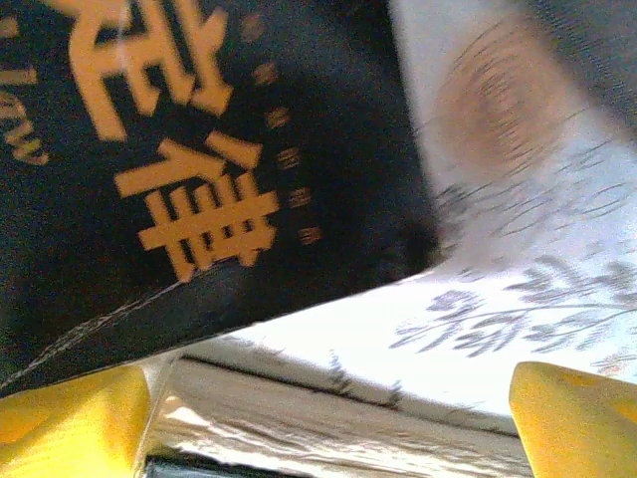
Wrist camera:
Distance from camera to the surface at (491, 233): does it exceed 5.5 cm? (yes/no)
Yes

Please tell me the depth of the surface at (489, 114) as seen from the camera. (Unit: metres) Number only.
0.10

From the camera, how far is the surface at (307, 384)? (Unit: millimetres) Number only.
117

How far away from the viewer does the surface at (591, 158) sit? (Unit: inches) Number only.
4

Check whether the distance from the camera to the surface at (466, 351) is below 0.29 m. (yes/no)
Yes

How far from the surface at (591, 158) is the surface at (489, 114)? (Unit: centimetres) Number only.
4

